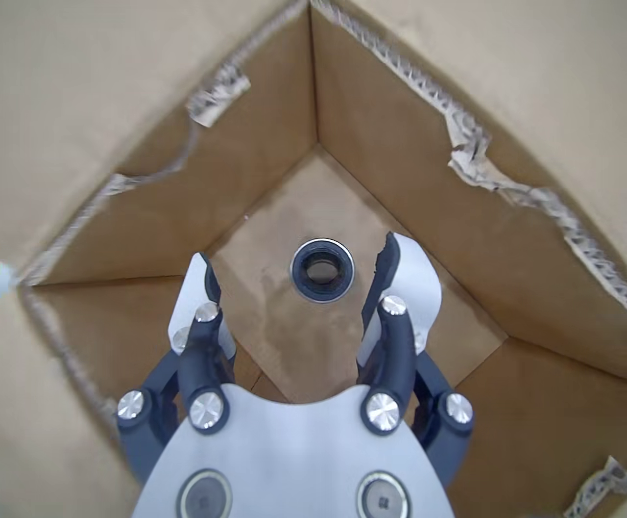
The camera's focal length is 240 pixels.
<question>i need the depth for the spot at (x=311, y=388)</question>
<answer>24.2 cm</answer>
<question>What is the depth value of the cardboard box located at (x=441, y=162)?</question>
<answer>12.7 cm</answer>
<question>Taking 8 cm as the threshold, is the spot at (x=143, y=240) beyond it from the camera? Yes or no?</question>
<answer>Yes</answer>
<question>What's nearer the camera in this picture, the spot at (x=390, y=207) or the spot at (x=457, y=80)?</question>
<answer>The spot at (x=457, y=80)</answer>
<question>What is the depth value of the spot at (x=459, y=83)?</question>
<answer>9.3 cm</answer>
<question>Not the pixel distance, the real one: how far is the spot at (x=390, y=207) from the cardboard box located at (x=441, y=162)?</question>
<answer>10.9 cm</answer>
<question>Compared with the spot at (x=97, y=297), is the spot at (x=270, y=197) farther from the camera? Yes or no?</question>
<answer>Yes</answer>
